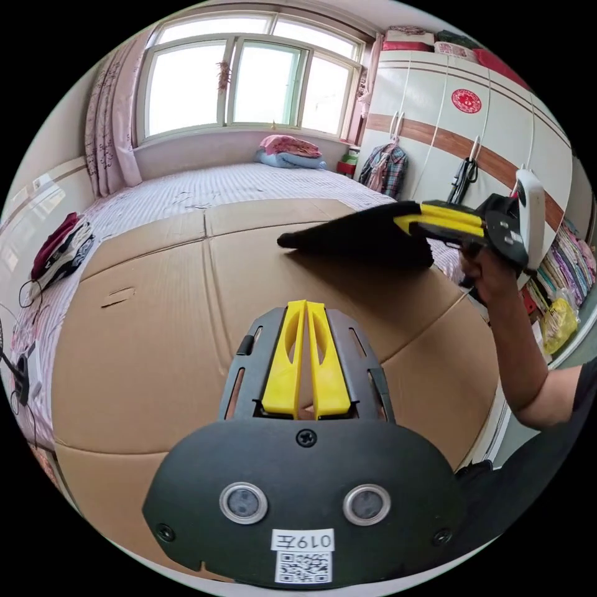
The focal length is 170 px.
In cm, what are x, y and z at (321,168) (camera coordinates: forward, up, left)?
(188.3, 175.0, -24.7)

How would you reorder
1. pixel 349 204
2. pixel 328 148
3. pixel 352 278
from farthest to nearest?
pixel 328 148, pixel 349 204, pixel 352 278

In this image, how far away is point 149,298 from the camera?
1.063 feet

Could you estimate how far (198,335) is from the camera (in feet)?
0.946

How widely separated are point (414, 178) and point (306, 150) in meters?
1.410

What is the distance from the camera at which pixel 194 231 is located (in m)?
0.525

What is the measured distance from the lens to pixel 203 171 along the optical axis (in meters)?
1.420

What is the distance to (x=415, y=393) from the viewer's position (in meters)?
0.257

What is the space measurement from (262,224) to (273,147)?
69.09 inches

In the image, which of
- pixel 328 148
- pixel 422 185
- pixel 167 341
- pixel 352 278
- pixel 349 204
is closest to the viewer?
pixel 167 341

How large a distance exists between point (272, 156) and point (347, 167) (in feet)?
4.924

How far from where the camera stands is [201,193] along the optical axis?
91.9 centimetres

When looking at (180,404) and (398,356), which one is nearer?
(180,404)

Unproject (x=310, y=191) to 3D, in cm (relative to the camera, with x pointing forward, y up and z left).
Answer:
(106.4, 76.5, -4.9)

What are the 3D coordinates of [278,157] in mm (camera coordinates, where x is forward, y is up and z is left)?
(1566, 1645, 279)

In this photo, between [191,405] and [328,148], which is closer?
[191,405]

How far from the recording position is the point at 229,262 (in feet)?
1.408

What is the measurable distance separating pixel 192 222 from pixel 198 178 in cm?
117.4

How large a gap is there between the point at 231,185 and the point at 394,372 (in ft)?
4.722

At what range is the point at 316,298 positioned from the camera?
0.378 metres

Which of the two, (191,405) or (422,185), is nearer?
(191,405)

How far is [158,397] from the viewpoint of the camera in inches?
7.91

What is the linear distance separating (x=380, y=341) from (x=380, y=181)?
2.460 metres
